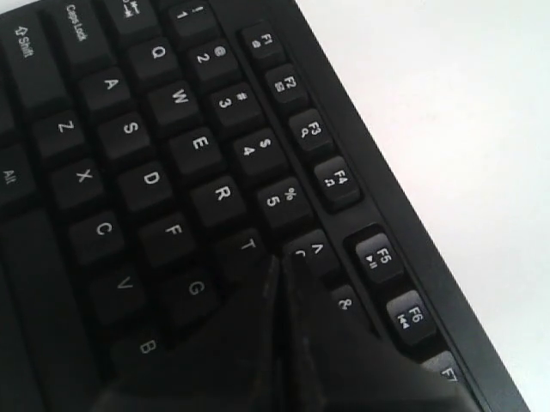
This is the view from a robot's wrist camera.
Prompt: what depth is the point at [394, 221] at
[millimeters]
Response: 139

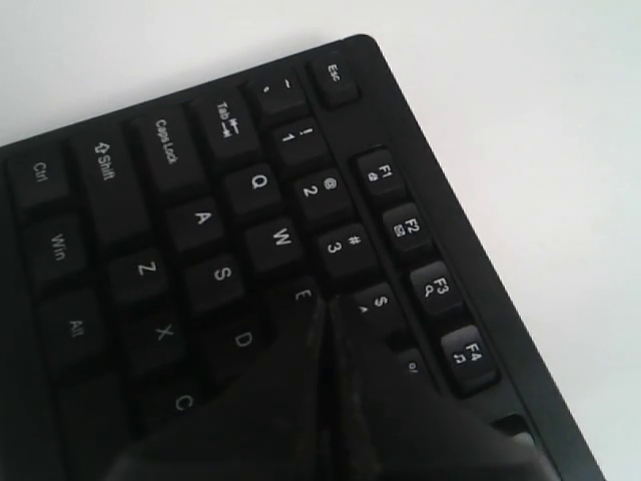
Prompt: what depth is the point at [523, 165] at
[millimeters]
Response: 178

